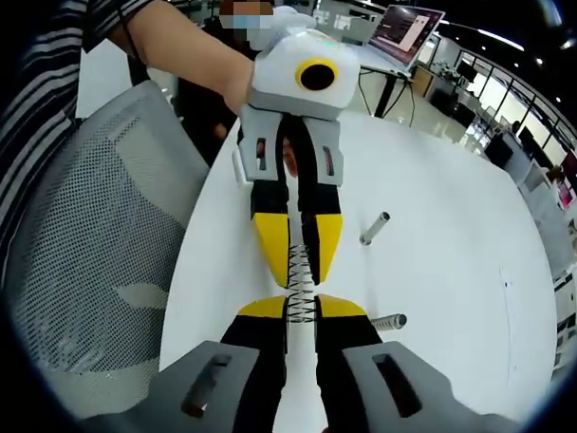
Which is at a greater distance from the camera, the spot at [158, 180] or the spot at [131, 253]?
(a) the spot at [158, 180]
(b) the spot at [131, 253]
a
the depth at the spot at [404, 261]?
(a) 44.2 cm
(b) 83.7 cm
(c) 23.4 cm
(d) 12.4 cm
c
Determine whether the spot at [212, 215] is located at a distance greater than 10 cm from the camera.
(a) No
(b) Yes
b
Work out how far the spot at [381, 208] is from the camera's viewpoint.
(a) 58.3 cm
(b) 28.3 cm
b
